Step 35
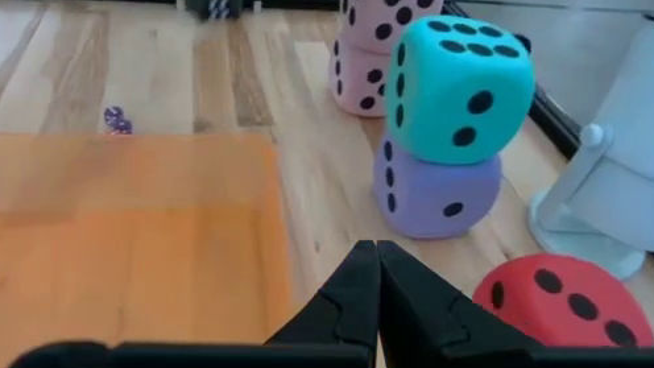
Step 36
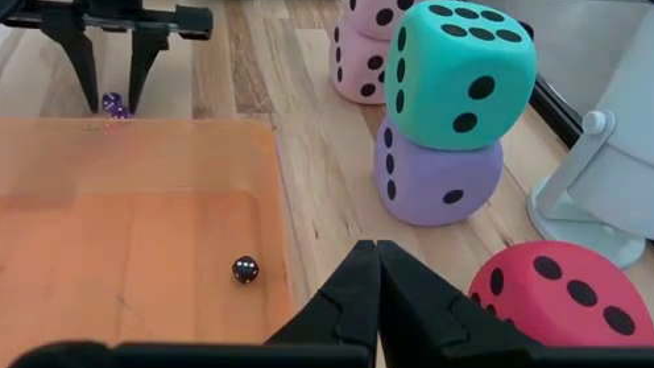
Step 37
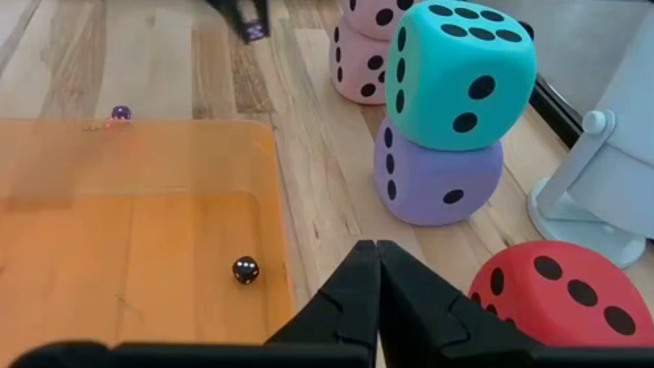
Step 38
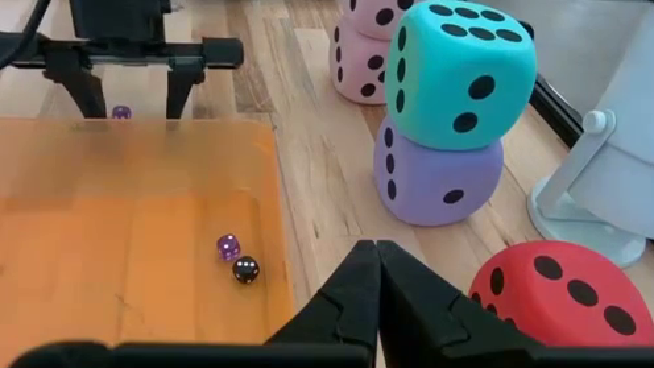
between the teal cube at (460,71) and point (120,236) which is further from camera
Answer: point (120,236)
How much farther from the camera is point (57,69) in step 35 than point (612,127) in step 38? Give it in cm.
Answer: 16.9
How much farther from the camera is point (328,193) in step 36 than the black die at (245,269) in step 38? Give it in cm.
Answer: 8.0
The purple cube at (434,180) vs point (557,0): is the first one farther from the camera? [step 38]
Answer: No
